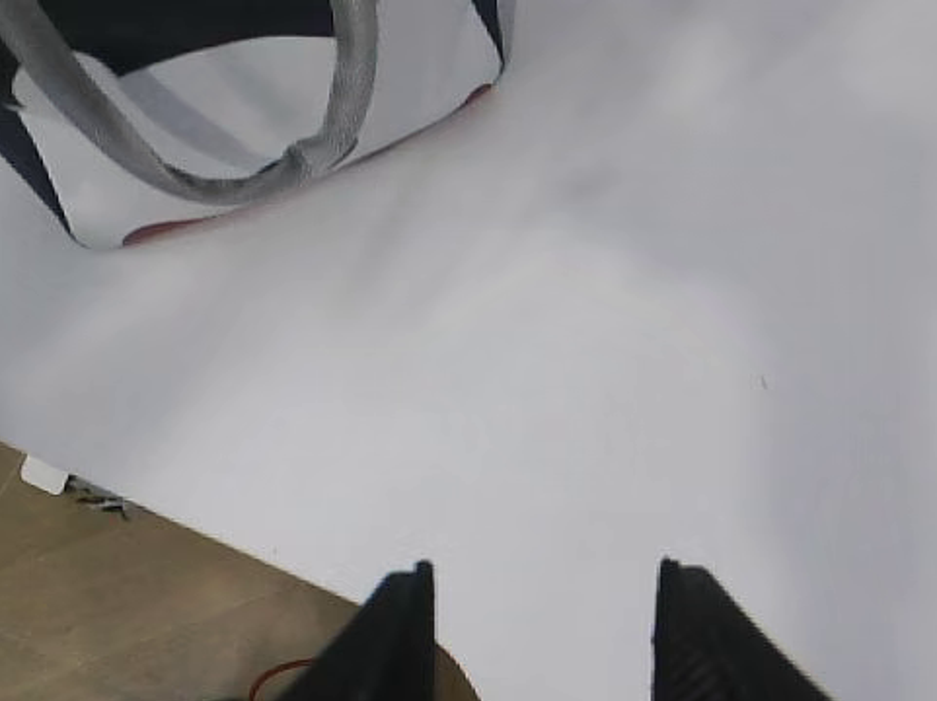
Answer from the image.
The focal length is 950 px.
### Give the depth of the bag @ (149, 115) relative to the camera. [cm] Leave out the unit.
36.0

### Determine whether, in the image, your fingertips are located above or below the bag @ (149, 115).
below

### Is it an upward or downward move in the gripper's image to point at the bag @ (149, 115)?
up

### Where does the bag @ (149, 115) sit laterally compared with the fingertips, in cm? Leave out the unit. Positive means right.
-14.1

